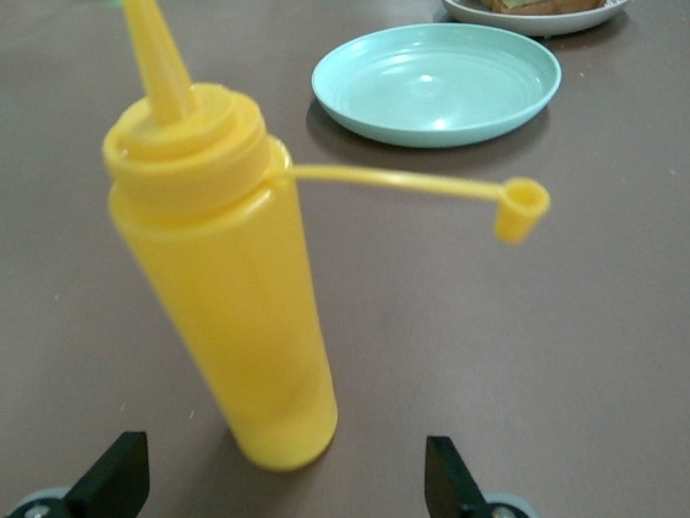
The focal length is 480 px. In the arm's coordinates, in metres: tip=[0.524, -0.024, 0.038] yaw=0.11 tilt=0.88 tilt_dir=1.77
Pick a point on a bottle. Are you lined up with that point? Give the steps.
Bottle: at (224, 284)
Going straight down, the gripper lands at: (299, 465)
Offset right in the picture: about -0.003 m
Offset up in the picture: about 0.004 m
Picture right, in the arm's axes = (cos(yaw), sin(yaw)) = (cos(0.11), sin(0.11)) = (0.994, 0.110)
Picture up, in the arm's axes = (-sin(yaw), cos(yaw)) = (-0.110, 0.994)
Move = offset right * picture right + offset up * picture up = -0.003 * (0.994, 0.110) + 0.004 * (-0.110, 0.994) = (-0.003, 0.004) m
New position = tip + move = (0.524, -0.024) + (-0.003, 0.004) = (0.521, -0.020) m
Length of the move = sqrt((-0.003)^2 + 0.004^2) = 0.005 m
Lined up (within 0.02 m)? 0.005 < 0.02, so yes
